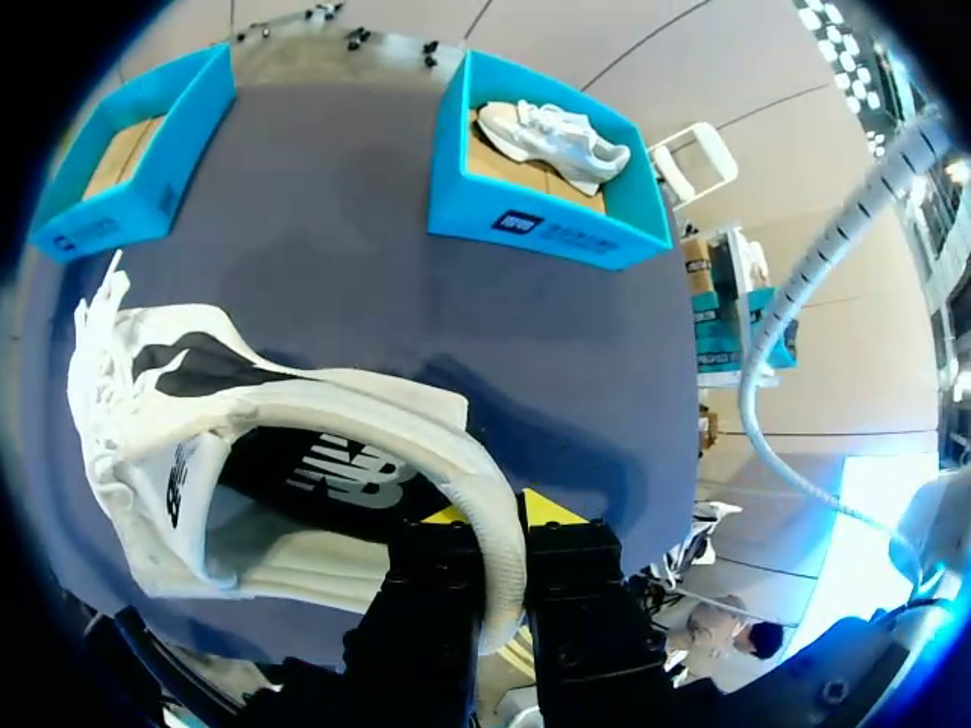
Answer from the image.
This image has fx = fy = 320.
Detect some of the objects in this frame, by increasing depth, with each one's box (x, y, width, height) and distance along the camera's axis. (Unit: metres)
1. white sneaker: [478, 100, 152, 96], 0.412 m
2. blue cardboard box: [428, 52, 244, 218], 0.519 m
3. white plastic stool: [651, 123, 88, 86], 1.290 m

